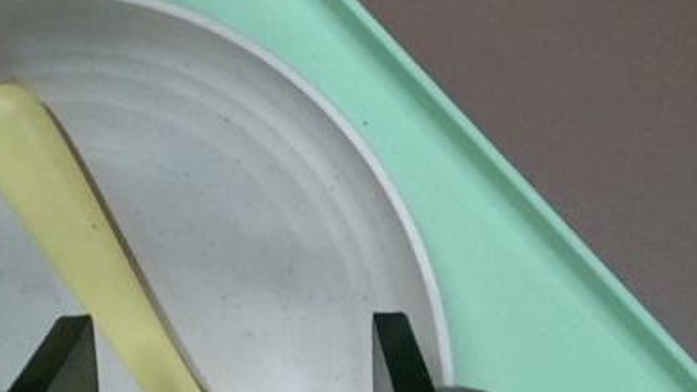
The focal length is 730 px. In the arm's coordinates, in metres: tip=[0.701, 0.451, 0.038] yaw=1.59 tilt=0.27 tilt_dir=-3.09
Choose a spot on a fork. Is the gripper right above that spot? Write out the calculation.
Fork: at (121, 313)
Spot straight below the gripper: (244, 335)
Error right in the image ≈ -0.033 m
Error up in the image ≈ 0.008 m
Image right, in the arm's axes = (cos(yaw), sin(yaw)) = (cos(1.59), sin(1.59)) = (-0.019, 1.000)
Image up, in the arm's axes = (-sin(yaw), cos(yaw)) = (-1.000, -0.019)
Move = error right × image right + error up × image up = -0.033 × (-0.019, 1.000) + 0.008 × (-1.000, -0.019) = (-0.007, -0.033) m
Target = tip + move = (0.701, 0.451) + (-0.007, -0.033) = (0.694, 0.418) m
Length of the move = √((-0.007)² + (-0.033)²) = 0.034 m
Lined up (within 0.02 m)? 0.034 ≥ 0.02, so no
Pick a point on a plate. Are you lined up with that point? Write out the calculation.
Plate: at (243, 191)
Spot straight below the gripper: (244, 335)
Error right in the image ≈ 0.000 m
Error up in the image ≈ 0.040 m
Image right, in the arm's axes = (cos(yaw), sin(yaw)) = (cos(1.59), sin(1.59)) = (-0.019, 1.000)
Image up, in the arm's axes = (-sin(yaw), cos(yaw)) = (-1.000, -0.019)
Move = error right × image right + error up × image up = 0.000 × (-0.019, 1.000) + 0.040 × (-1.000, -0.019) = (-0.040, -0.001) m
Target = tip + move = (0.701, 0.451) + (-0.040, -0.001) = (0.661, 0.450) m
Length of the move = √((-0.040)² + (-0.001)²) = 0.040 m
Lined up (within 0.02 m)? 0.040 ≥ 0.02, so no
